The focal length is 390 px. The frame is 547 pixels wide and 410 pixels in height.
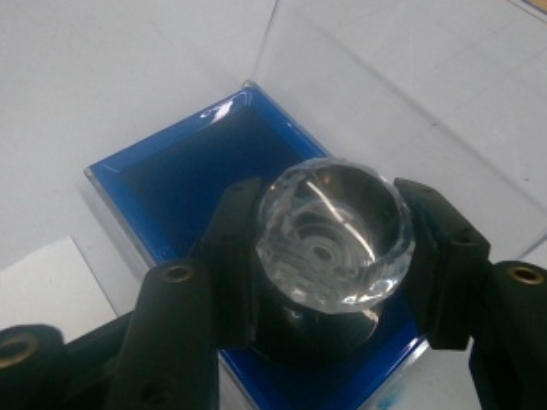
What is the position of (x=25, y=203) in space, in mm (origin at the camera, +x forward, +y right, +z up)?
(168, -104, 1)

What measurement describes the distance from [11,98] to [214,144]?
111 millimetres

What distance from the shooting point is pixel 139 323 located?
0.202ft

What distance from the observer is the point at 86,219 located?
16.5 cm

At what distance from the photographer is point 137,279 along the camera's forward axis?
0.152 metres

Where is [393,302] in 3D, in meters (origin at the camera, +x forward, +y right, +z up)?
(0.132, 0.042, -0.034)

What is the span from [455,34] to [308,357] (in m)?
0.234

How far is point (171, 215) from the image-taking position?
15.1cm

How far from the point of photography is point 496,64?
23.2 centimetres

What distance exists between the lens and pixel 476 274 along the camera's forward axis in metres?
0.075

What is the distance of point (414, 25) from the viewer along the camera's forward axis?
248mm

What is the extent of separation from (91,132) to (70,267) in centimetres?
6.9

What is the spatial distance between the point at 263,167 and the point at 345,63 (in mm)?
102

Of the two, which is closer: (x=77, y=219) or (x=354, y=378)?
(x=354, y=378)

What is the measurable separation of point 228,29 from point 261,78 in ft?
0.155

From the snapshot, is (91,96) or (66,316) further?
(91,96)

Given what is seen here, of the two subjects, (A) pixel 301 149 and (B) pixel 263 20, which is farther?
(B) pixel 263 20

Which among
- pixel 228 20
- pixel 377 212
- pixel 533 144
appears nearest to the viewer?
pixel 377 212

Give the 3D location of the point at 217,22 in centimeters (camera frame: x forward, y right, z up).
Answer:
(23.7, -3.4, 11.2)

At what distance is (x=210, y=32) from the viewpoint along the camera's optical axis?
0.760 ft

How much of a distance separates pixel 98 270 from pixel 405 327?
117 millimetres

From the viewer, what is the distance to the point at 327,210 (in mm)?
89

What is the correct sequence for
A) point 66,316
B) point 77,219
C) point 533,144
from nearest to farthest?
point 66,316 < point 77,219 < point 533,144
